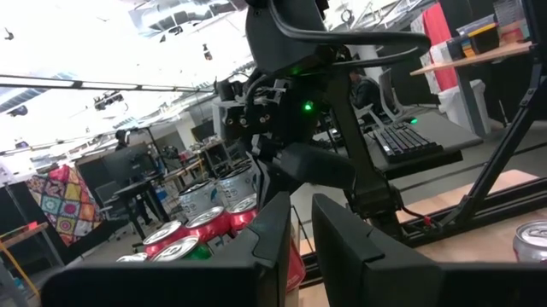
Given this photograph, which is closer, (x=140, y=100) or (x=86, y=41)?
(x=86, y=41)

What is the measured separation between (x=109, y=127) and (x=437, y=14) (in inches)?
200.24

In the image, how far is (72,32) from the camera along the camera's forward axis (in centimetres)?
299.5

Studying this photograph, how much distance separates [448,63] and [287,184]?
2912 millimetres

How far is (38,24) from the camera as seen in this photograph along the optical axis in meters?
2.777

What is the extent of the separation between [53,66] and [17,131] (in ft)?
6.080

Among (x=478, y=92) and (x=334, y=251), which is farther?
(x=478, y=92)

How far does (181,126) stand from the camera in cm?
491.6

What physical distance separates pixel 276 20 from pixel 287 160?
0.111 metres

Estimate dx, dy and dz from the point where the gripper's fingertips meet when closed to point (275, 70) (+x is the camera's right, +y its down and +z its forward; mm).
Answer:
(-10, -86, 105)

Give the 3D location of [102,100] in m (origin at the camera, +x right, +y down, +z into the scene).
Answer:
(-2.830, -0.913, 4.468)

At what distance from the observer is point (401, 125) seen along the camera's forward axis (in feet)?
3.828

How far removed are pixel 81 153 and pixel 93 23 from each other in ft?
7.465

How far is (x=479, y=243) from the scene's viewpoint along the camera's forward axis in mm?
497

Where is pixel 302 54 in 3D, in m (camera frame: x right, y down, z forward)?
(0.020, -0.077, 0.208)

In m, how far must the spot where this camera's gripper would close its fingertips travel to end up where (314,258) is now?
0.573

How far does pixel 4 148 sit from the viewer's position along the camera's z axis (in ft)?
13.042

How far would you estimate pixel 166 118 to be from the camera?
15.865ft

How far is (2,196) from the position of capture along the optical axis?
3812 millimetres

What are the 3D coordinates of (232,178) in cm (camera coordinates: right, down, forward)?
(-6.2, 3.2, 39.2)

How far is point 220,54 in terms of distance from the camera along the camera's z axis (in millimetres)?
4490

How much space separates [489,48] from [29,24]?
4188 millimetres

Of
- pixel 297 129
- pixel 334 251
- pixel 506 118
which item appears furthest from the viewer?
pixel 506 118

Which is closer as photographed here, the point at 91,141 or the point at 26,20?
the point at 26,20

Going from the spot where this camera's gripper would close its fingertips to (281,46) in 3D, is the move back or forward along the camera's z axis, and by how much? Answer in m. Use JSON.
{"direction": "forward", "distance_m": 0.100}

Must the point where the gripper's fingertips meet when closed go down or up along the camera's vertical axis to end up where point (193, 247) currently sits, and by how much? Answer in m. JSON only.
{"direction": "down", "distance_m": 0.074}

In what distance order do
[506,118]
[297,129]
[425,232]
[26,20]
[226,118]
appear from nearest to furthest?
[226,118], [297,129], [425,232], [26,20], [506,118]
